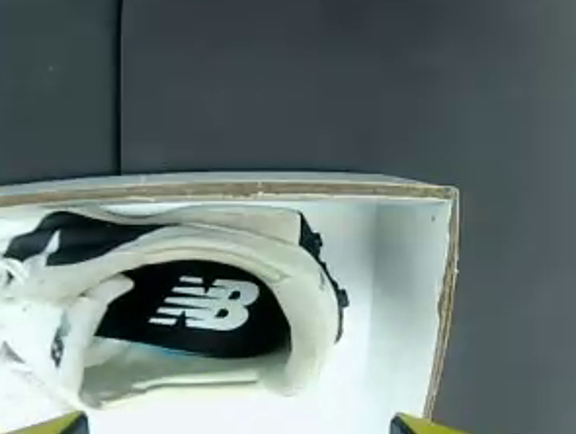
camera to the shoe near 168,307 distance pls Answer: 22.0cm
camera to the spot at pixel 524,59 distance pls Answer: 27.0cm
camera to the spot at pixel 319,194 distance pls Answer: 16.5cm
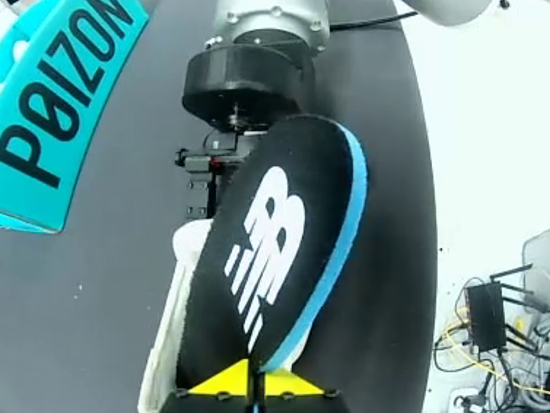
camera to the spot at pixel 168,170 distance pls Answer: 30.9cm
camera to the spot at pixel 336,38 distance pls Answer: 32.8cm
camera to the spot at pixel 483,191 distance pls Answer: 91.3cm
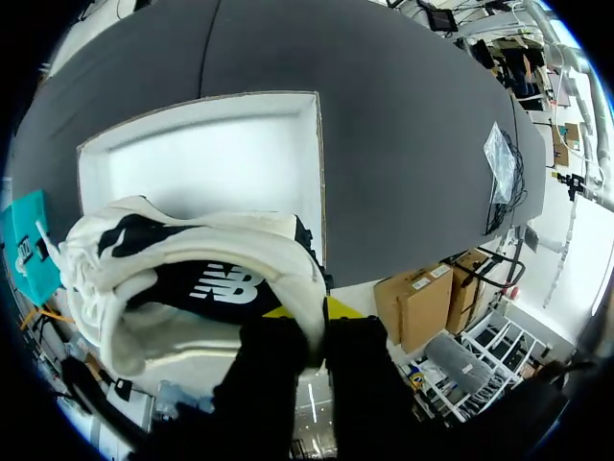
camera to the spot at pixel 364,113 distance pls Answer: 32.6cm
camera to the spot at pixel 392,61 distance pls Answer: 30.5cm
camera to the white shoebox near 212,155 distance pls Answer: 28.2cm
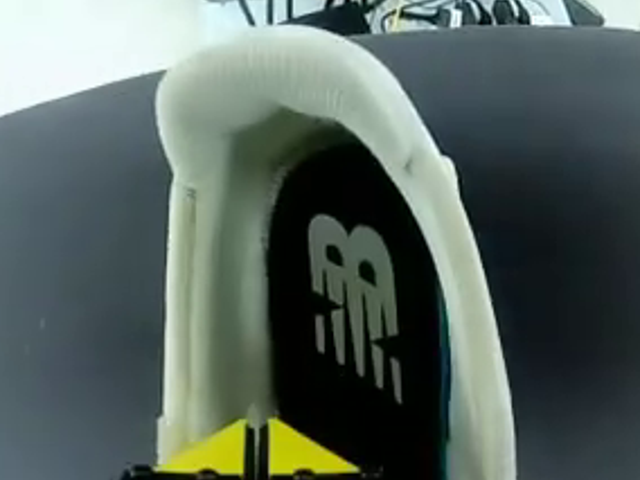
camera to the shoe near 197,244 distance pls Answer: 12.4cm
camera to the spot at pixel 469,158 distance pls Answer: 18.7cm
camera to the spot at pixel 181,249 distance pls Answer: 12.4cm
